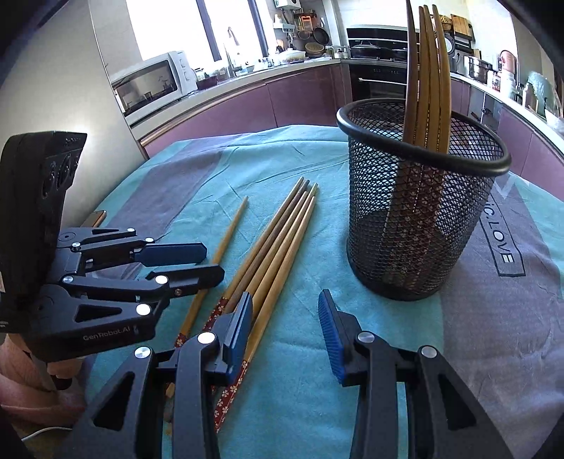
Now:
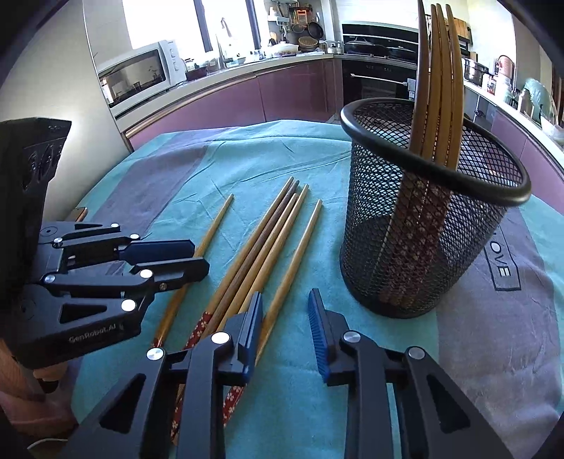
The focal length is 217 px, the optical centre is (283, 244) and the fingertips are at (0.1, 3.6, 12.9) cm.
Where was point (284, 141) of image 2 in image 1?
[294, 145]
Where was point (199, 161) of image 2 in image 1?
[215, 166]
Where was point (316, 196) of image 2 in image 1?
[325, 193]
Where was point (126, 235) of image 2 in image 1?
[141, 239]
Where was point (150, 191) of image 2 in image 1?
[167, 195]
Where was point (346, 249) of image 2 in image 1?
[352, 237]
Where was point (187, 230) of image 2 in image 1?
[205, 228]
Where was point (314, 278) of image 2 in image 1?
[323, 266]
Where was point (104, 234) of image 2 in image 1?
[121, 238]
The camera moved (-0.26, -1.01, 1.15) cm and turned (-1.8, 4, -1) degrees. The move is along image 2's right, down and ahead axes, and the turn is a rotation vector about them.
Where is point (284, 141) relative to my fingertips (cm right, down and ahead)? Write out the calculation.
Match in image 1: (294, 145)
Lens distortion: small
Corrected for the turn = (294, 145) rotated by (1.8, -4, 1) degrees = (281, 137)
Parallax in y = 137 − 141 = -4 px, too small to triangulate
Depth ≈ 22.4 cm
Right of the camera ≈ 0.1 cm
Down from the camera ≈ -11.6 cm
From the fingertips = (right, down, depth) − fingertips = (0.1, -11.6, 22.4) − (0.1, 3.6, 12.9) = (0.0, -15.2, 9.5) cm
Would closing now pinch that exact spot? no
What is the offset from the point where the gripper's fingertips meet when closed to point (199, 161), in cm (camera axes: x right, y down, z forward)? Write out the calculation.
Match in image 1: (215, 166)
Lens distortion: too large to triangulate
Depth ≈ 23.2 cm
Right of the camera ≈ -10.0 cm
Down from the camera ≈ -9.9 cm
From the fingertips = (right, down, depth) − fingertips = (-10.0, -9.9, 23.2) − (0.1, 3.6, 12.9) = (-10.1, -13.5, 10.3) cm
Would closing now pinch that exact spot? no
